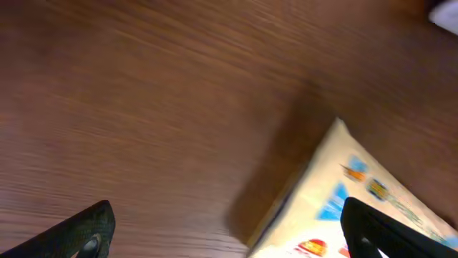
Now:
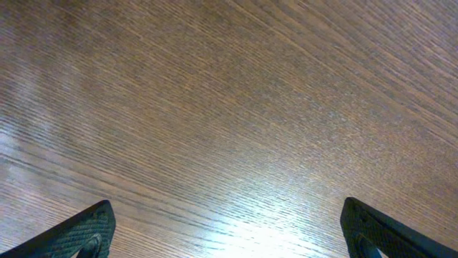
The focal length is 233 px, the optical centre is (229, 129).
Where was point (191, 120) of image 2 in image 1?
[35, 128]
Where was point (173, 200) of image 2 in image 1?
[38, 219]
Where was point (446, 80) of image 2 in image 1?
[292, 45]
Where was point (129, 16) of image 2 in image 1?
out of view
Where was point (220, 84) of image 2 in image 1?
[57, 87]
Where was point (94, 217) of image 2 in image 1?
on the gripper
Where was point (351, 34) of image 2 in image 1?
[183, 16]
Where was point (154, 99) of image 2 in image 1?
out of view
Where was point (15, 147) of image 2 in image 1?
out of view
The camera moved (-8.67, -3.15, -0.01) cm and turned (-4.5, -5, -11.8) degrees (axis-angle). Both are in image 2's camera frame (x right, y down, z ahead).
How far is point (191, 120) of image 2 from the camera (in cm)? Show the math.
Match in image 1: (35, 128)
Lens distortion: small
With the camera's turn undone = (35, 128) rotated by (4.5, 5, 11.8) degrees = (71, 75)
Disparity in x = 71 - 191 = -120 px
Pixels from centre = 71 - 229 = -158 px
Depth = (focal length * move right - pixels from centre * move ahead) / disparity = (233 * (-8.67) - (-158) * (-0.01)) / (-120) = (-2020.11 - 1.58) / (-120) = -2021.69 / (-120) = 16.8 cm
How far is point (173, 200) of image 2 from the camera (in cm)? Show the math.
Match in image 1: (38, 219)
Lens distortion: small
With the camera's turn undone = (38, 219) rotated by (4.5, 5, 11.8) degrees = (62, 158)
Disparity in x = 62 - 173 = -111 px
Pixels from centre = 62 - 229 = -167 px
Depth = (focal length * move right - pixels from centre * move ahead) / disparity = (233 * (-8.67) - (-167) * (-0.01)) / (-111) = (-2020.11 - 1.67) / (-111) = -2021.78 / (-111) = 18.2 cm
